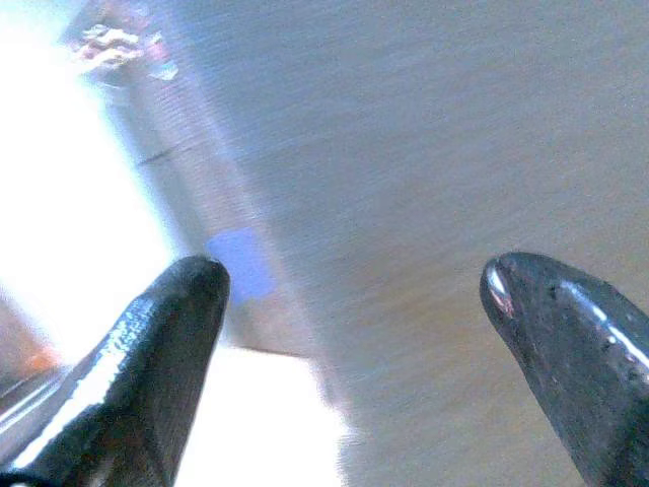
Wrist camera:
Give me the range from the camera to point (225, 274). 103 mm
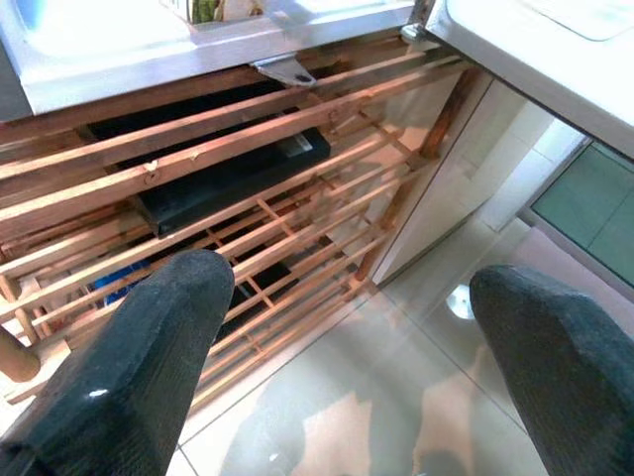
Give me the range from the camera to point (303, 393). 836 mm
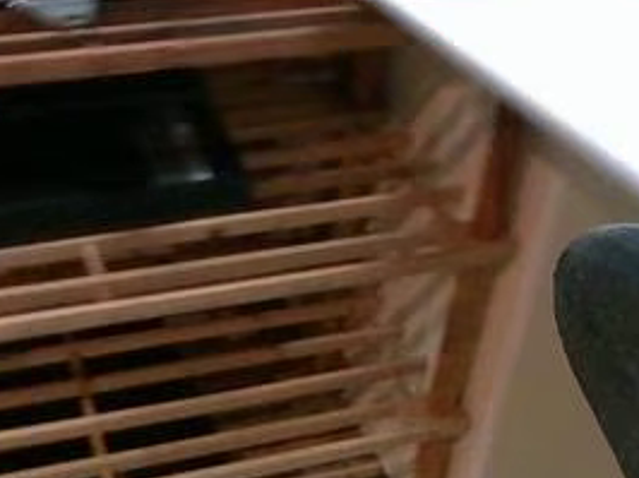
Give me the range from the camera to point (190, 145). 702 mm
